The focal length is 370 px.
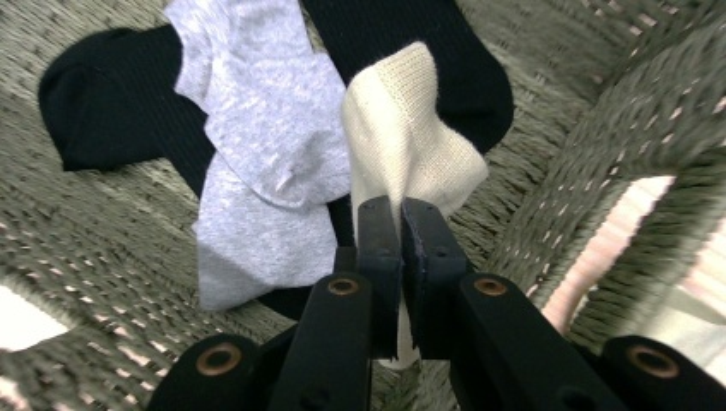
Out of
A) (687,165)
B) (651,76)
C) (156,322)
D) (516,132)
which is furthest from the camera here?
(516,132)

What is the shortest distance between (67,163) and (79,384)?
13.0 centimetres

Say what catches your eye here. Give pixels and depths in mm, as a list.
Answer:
- cream sock [403, 144]: 121 mm

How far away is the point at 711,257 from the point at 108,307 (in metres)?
0.318

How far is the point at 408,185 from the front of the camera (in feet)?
0.436

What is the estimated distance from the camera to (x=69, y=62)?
0.657 feet

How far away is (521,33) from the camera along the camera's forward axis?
0.660 ft

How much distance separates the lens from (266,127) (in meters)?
0.186

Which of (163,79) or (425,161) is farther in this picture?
(163,79)

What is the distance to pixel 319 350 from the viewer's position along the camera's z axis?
57 millimetres

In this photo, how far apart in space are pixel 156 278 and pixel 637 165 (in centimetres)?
24.1

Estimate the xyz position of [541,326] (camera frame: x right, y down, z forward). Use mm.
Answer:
(30, 20, 62)

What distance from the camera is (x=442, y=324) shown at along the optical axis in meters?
0.082

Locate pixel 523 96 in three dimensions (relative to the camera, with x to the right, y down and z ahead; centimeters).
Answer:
(8.9, -6.0, 20.3)

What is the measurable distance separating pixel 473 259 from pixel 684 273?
4.67 inches

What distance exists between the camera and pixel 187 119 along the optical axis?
19.7 centimetres

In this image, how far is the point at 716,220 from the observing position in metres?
0.092

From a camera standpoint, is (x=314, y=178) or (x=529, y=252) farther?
(x=314, y=178)
